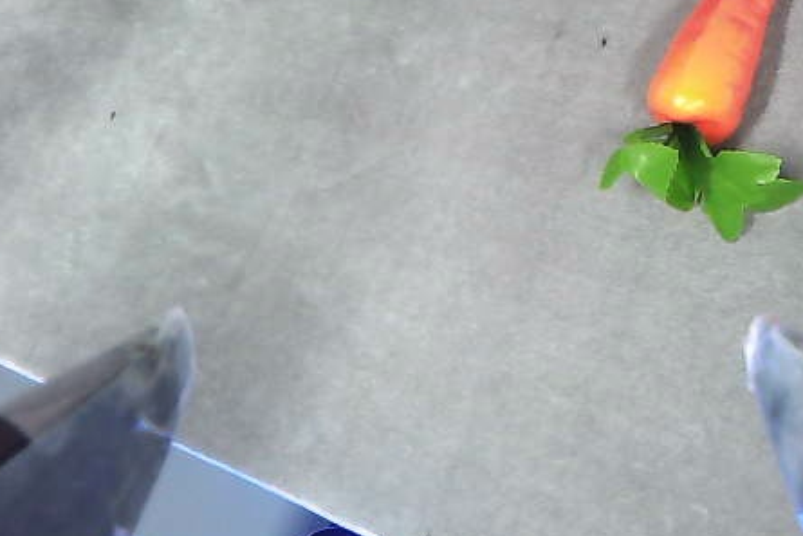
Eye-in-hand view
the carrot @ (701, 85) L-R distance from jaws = 95 millimeters right
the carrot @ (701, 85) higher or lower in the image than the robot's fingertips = higher
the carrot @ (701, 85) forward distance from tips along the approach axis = 217 millimeters
